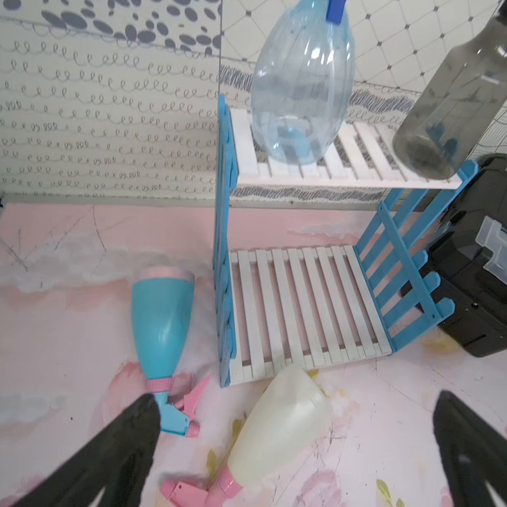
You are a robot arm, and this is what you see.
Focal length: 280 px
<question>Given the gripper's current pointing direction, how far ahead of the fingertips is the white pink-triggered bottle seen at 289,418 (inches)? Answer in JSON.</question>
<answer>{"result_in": 6}</answer>
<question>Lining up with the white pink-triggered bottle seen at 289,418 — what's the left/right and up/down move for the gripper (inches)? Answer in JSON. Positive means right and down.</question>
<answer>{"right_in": 0, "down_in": 9}</answer>
